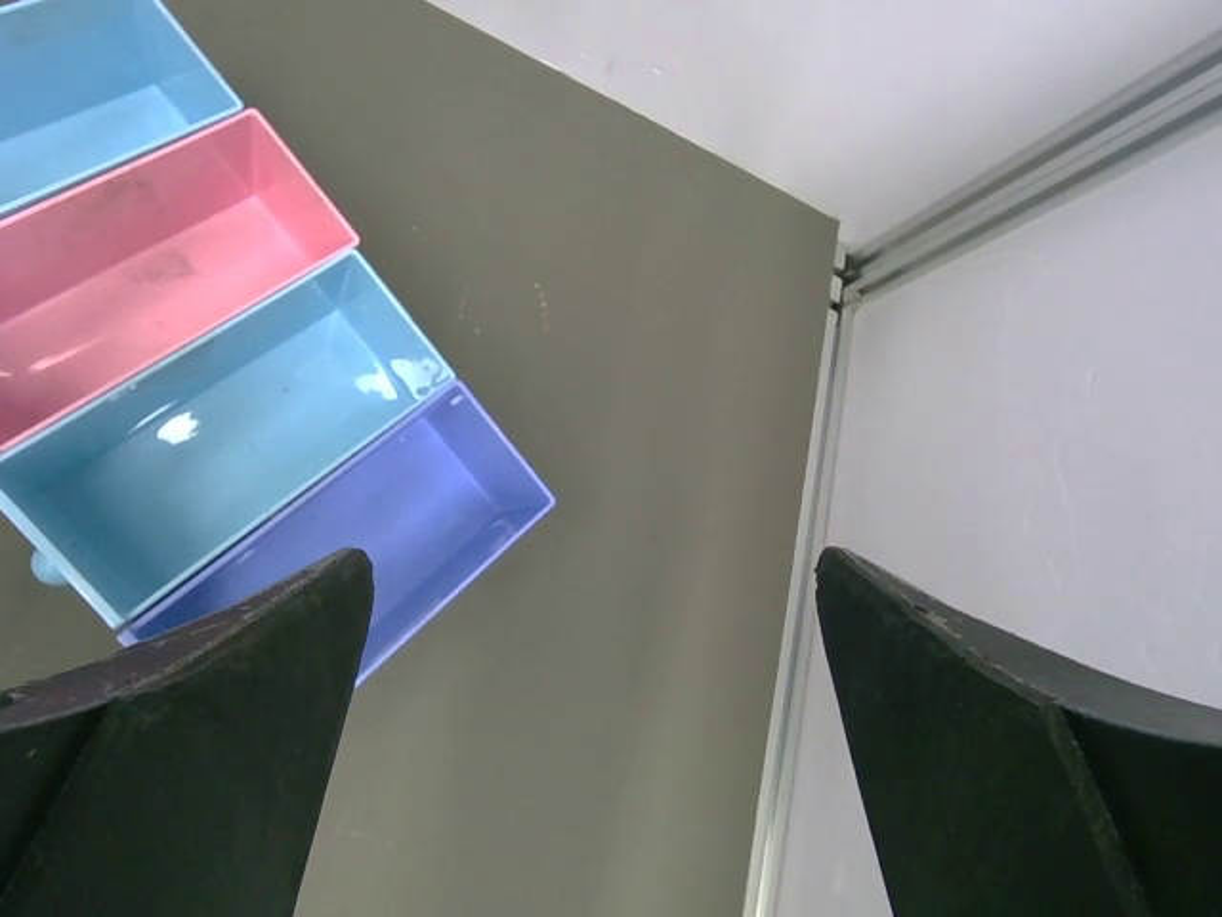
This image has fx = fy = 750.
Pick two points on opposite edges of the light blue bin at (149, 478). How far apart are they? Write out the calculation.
True span: about 16.7 cm
Edges: (42, 555), (392, 296)
Span in the image = sqrt((392 - 42)^2 + (555 - 296)^2) = 435 px
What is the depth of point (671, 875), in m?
0.419
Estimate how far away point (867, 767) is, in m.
0.120
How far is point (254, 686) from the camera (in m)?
0.099
